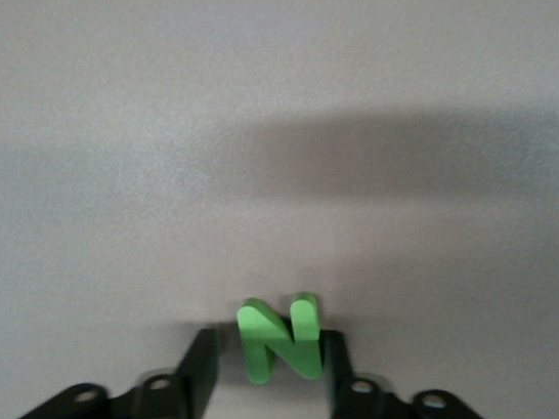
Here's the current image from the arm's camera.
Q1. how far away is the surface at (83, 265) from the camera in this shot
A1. roughly 162 millimetres

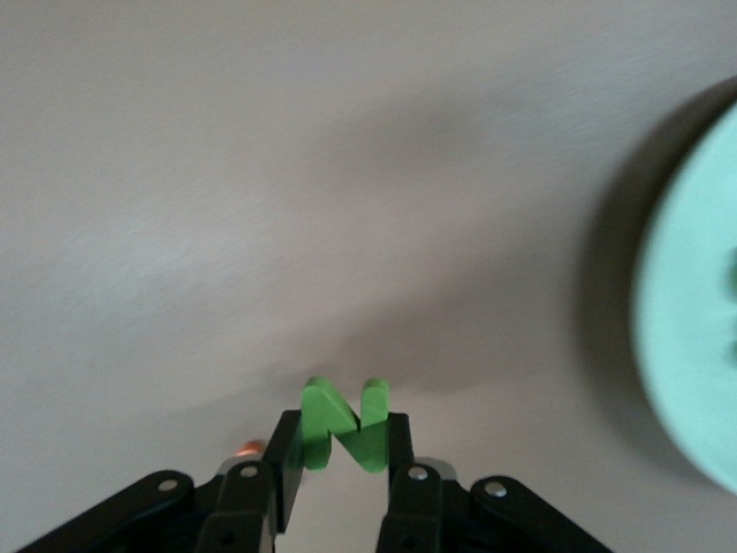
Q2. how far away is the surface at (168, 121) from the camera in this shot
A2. roughly 179 millimetres

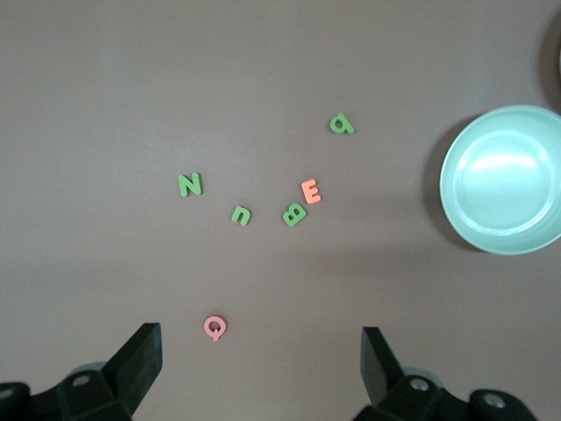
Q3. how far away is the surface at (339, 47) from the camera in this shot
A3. roughly 471 millimetres

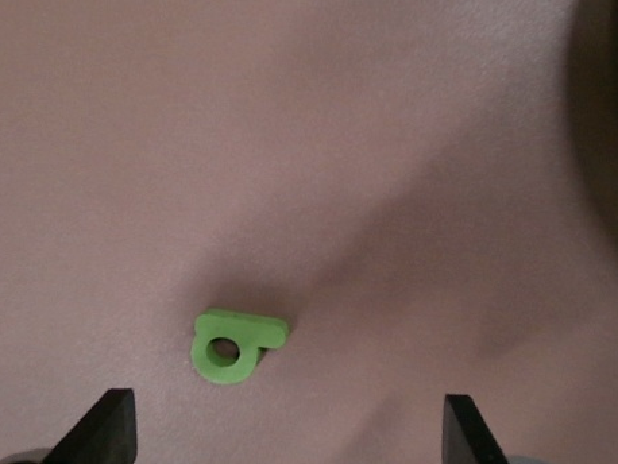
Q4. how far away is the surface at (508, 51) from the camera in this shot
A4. roughly 179 millimetres

